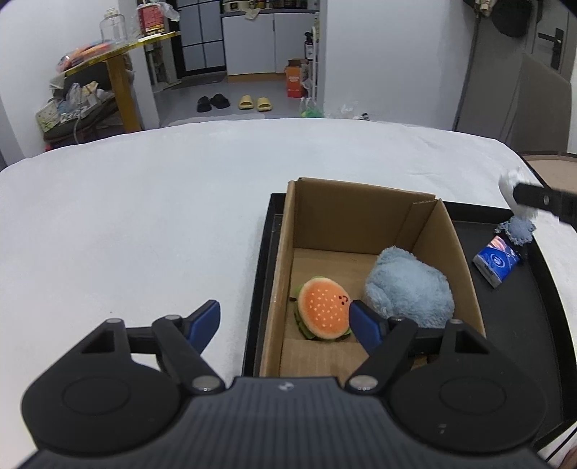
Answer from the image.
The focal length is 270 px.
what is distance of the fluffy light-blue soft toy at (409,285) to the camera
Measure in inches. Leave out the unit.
7.5
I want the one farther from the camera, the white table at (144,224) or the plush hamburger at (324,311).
white table
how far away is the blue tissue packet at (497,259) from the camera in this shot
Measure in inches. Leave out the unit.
10.6
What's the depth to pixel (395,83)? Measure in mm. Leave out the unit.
1303
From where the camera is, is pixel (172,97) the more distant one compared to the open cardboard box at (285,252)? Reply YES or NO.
YES.
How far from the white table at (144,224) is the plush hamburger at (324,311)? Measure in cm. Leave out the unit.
30.0
